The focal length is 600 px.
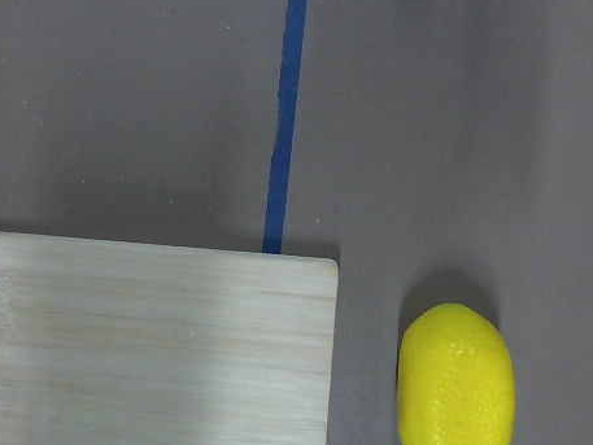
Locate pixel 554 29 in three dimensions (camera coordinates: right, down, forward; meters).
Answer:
(0.130, -0.097, 0.295)

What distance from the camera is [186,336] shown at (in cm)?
30.6

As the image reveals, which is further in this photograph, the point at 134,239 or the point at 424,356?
the point at 134,239

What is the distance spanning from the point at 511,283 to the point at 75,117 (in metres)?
0.242

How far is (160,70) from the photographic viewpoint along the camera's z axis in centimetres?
30.8

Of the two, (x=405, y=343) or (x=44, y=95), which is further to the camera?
(x=44, y=95)

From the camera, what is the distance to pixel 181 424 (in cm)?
31.0

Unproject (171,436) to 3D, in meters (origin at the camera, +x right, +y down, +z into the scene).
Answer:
(-0.063, 0.108, 0.311)

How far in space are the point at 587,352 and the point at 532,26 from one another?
169mm

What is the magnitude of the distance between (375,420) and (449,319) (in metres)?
0.075

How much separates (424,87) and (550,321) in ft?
0.447

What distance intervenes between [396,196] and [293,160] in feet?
0.184

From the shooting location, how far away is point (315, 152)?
12.10 inches

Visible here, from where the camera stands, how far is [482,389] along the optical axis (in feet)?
0.882

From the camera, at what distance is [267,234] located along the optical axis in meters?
0.313

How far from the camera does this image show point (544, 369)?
312 millimetres

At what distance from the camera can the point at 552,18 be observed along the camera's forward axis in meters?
0.295

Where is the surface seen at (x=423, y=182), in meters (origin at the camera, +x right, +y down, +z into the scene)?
(0.065, -0.021, 0.306)

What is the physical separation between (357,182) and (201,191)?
0.266 feet

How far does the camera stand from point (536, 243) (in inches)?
12.05
